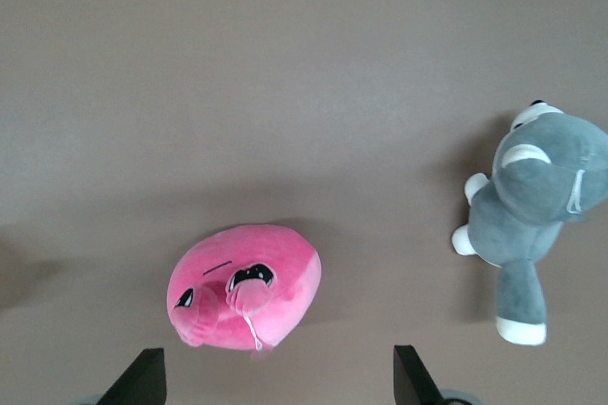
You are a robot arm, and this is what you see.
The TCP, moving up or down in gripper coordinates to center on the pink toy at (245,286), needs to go 30 mm down.
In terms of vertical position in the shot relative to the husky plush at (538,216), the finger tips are further down.
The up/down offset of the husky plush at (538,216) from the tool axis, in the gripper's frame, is 27 mm up.
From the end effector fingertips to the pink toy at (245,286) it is 195 mm.
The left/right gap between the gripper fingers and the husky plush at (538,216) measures 261 mm to the right.
